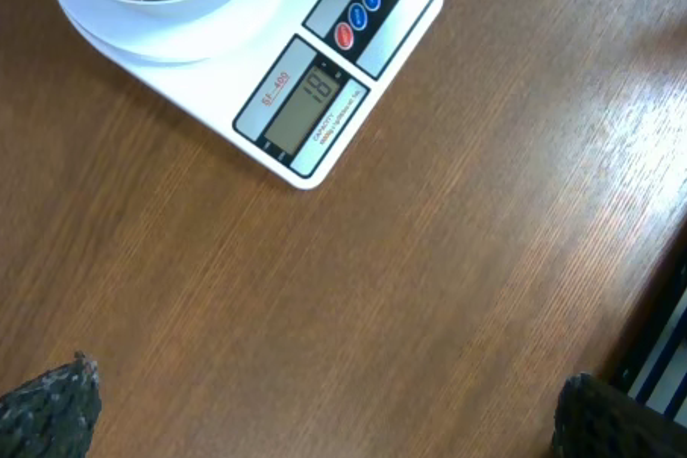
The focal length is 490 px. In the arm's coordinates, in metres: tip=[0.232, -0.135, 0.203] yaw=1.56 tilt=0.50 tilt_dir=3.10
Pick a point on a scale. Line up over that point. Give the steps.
Scale: at (279, 67)
Where the gripper would land: (328, 289)
Error right in the picture ≈ -0.030 m
Error up in the picture ≈ 0.133 m
Picture right, in the arm's axes = (cos(yaw), sin(yaw)) = (cos(1.56), sin(1.56)) = (0.011, 1.000)
Picture up, in the arm's axes = (-sin(yaw), cos(yaw)) = (-1.000, 0.011)
Move = error right × picture right + error up × picture up = -0.030 × (0.011, 1.000) + 0.133 × (-1.000, 0.011) = (-0.133, -0.029) m
New position = tip + move = (0.232, -0.135) + (-0.133, -0.029) = (0.099, -0.164) m
Distance to move = √((-0.133)² + (-0.029)²) = 0.136 m
Lined up before moving (within 0.02 m)? 0.136 ≥ 0.02, so no
